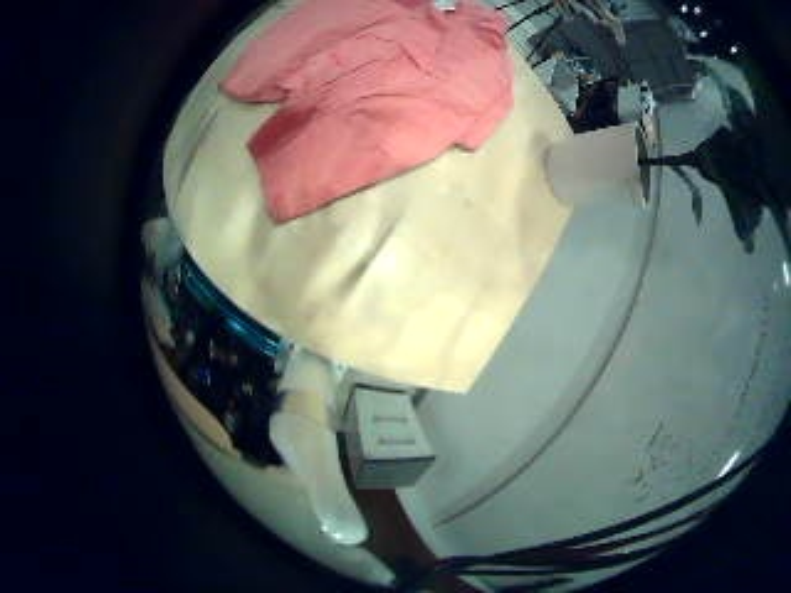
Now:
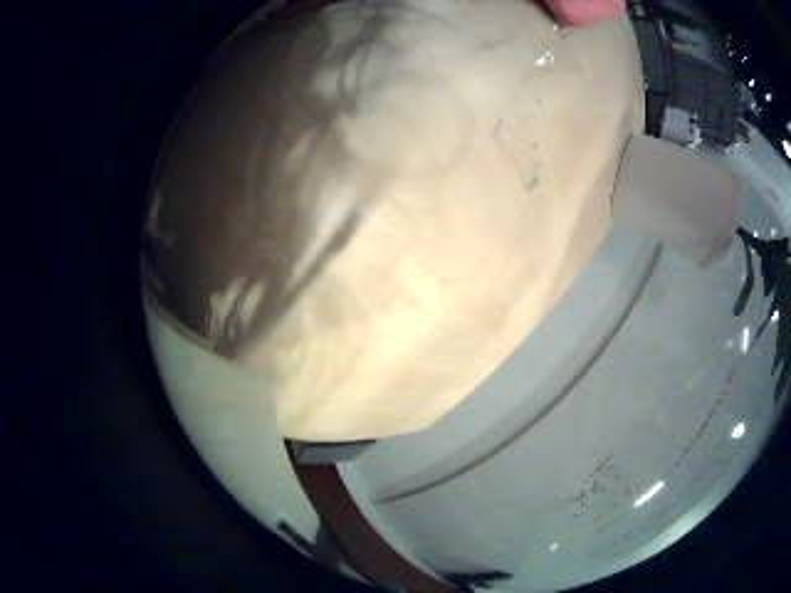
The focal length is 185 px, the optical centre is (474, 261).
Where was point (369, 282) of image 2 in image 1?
[413, 250]
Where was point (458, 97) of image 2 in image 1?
[427, 188]
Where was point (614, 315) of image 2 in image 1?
[629, 289]
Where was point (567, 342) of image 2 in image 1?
[592, 326]
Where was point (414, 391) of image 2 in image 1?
[442, 328]
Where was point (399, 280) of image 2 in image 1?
[423, 249]
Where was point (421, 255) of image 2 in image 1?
[429, 239]
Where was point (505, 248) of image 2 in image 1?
[467, 234]
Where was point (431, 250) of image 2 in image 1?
[433, 237]
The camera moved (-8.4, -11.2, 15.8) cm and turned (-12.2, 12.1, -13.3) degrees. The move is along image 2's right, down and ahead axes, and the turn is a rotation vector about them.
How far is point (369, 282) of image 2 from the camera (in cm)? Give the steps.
In image 1: (413, 250)
Lens distortion: too large to triangulate
Depth by eye ≈ 8.7 cm
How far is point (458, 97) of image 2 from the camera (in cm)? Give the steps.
In image 1: (427, 188)
Lens distortion: too large to triangulate
Depth by eye ≈ 6.6 cm
